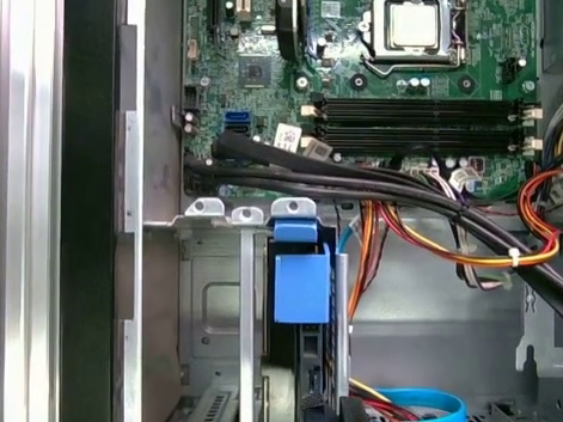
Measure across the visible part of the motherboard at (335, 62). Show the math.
Physical size ≈ 24.4 cm
Opposite edges: (184, 60), (538, 66)
Apparent size = √((538 − 184)² + (66 − 60)²) = 354 px
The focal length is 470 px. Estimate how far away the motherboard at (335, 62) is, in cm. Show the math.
Distance = focal length × physical size ÷ apparent size = 470 × 24.4 ÷ 354 = 32.4 cm
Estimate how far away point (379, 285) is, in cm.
33.7
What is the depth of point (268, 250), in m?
0.186
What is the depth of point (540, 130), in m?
0.315
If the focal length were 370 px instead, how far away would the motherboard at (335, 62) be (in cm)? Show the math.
Distance = focal length × physical size ÷ apparent size = 370 × 24.4 ÷ 354 = 25.5 cm
